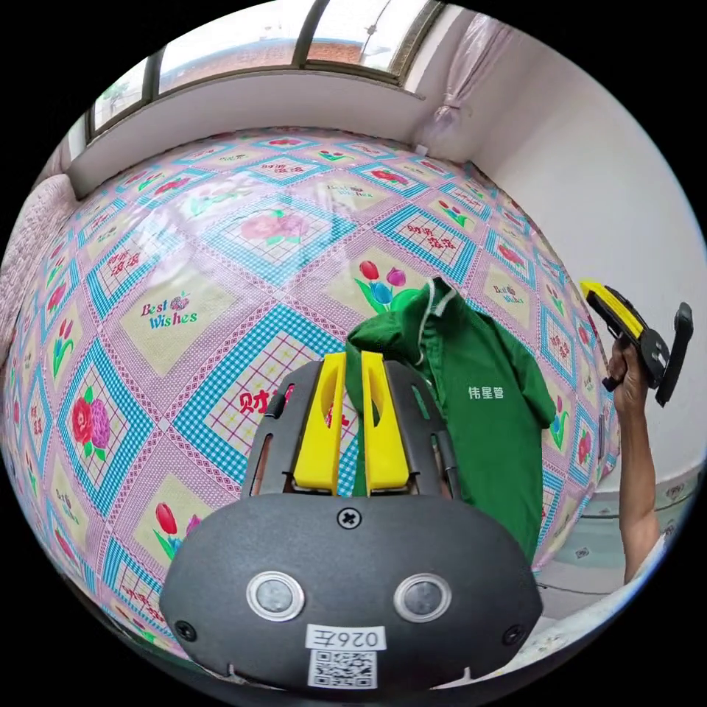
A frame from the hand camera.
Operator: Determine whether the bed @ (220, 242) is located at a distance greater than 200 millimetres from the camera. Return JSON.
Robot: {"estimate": true}
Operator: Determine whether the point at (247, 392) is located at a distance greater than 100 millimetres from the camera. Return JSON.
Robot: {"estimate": true}
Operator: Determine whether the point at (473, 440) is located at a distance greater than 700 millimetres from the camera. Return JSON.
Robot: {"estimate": false}
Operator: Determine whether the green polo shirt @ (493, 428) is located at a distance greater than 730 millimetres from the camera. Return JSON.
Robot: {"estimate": false}
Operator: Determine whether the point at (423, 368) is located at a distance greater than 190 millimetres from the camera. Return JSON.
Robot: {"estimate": true}
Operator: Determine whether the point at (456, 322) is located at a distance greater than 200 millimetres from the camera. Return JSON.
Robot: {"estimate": true}
